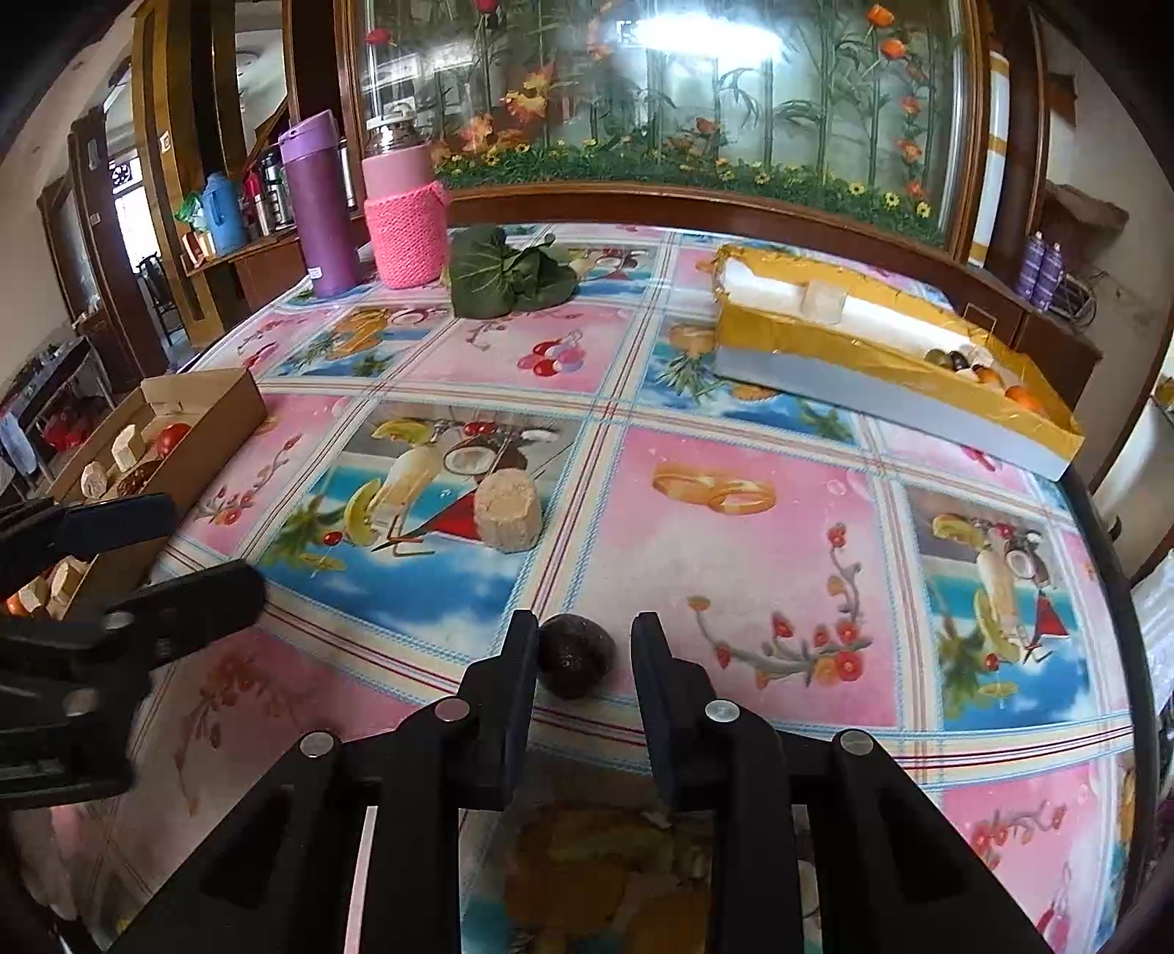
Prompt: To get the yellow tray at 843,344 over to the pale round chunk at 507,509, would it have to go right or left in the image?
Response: left

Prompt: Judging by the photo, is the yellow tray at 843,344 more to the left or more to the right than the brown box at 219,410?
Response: right

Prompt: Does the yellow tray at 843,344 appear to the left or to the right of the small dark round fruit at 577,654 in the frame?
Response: right

